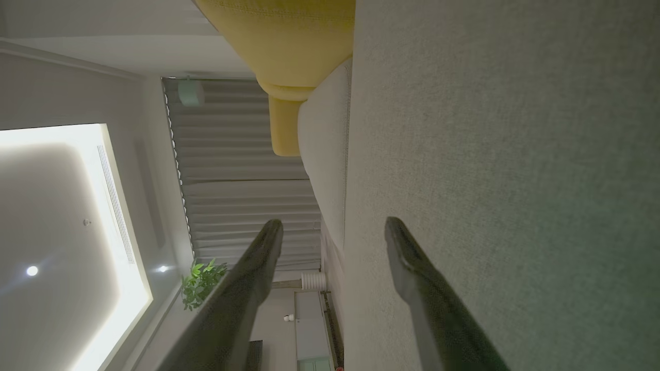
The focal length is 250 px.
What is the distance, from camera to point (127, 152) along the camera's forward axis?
119.26 inches

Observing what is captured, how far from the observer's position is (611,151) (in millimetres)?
80

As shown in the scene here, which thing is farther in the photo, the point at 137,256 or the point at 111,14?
the point at 137,256

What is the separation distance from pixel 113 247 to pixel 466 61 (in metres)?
3.68

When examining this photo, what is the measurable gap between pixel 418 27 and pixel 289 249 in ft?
14.27

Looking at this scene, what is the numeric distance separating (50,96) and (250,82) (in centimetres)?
207.1

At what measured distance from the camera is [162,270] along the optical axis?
369.4 centimetres

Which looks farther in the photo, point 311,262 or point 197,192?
point 311,262

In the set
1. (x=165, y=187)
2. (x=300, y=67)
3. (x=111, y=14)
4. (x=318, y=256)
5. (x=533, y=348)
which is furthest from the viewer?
(x=318, y=256)

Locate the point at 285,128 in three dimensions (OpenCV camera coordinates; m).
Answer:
(-0.499, -0.877, 2.855)

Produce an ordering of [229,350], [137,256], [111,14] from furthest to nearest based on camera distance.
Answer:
1. [137,256]
2. [111,14]
3. [229,350]

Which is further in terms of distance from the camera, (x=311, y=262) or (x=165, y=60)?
(x=311, y=262)

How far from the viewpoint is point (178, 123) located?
11.602ft

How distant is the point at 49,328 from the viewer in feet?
6.46

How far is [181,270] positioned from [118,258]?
137.7 centimetres

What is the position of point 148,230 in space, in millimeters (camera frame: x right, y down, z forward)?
(-2479, 334, 3421)

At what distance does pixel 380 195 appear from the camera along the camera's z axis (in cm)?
25.9

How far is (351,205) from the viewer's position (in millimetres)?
386

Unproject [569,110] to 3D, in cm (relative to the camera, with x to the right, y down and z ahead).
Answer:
(9.0, -3.6, 9.2)

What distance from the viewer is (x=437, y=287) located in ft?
0.24

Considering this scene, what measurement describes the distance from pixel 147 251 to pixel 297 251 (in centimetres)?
216.9

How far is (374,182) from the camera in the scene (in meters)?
0.28

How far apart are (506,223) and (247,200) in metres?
4.11
